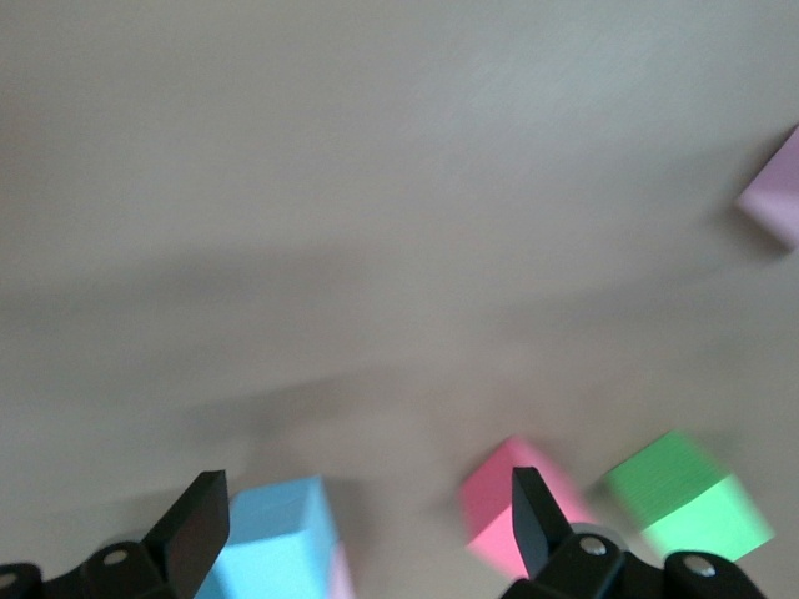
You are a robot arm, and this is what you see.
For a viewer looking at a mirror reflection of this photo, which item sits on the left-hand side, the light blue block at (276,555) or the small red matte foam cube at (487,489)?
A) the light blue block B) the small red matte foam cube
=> B
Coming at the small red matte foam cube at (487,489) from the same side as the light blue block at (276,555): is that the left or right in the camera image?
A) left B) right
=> A
